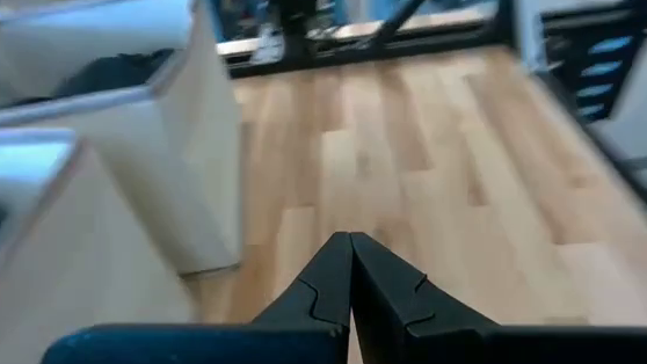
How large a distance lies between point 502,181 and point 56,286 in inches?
16.58

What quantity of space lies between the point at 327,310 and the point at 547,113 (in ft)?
1.816

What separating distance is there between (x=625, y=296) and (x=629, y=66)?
0.570 m

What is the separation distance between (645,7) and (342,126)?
55.2 cm

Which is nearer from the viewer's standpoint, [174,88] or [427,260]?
[174,88]

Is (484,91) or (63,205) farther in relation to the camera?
(484,91)

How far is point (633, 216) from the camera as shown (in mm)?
370

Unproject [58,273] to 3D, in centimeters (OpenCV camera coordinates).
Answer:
(-14.5, 5.0, 20.2)

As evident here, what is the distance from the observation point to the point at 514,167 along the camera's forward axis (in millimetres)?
441

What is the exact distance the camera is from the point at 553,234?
367mm

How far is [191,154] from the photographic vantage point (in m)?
0.312

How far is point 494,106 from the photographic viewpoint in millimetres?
540

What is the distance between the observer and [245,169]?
50.7cm

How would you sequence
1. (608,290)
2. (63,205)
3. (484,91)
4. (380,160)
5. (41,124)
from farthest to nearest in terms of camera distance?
(484,91) → (380,160) → (608,290) → (41,124) → (63,205)

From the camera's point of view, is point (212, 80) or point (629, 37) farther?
point (629, 37)

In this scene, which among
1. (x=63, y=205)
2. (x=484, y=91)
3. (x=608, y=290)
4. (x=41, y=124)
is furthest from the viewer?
(x=484, y=91)

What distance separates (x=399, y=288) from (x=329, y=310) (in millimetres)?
16

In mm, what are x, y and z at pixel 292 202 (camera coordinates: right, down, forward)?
(-37, 24, 448)

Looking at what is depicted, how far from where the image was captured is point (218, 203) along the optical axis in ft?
1.187

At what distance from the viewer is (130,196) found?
307 mm

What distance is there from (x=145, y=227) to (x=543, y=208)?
39.4cm

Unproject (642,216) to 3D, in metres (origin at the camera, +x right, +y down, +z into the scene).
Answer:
(0.314, 0.034, 0.369)

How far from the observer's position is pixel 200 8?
1.345 feet
